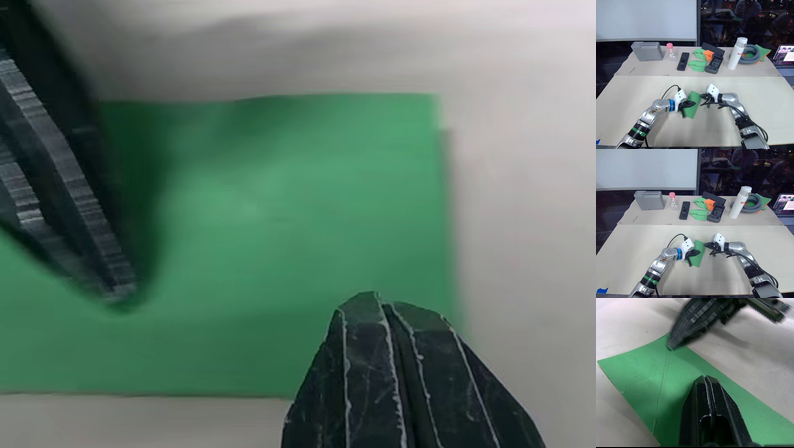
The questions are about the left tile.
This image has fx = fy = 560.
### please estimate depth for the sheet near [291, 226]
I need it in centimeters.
Roughly 12.3 centimeters.

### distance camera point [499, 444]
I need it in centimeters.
Point [499, 444] sits about 5.9 centimeters away.

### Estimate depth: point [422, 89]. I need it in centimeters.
The depth is 16.0 centimeters.

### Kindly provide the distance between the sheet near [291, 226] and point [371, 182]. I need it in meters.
The distance is about 0.023 meters.

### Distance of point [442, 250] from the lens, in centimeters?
Depth: 12.1 centimeters.

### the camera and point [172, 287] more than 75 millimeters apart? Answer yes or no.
yes

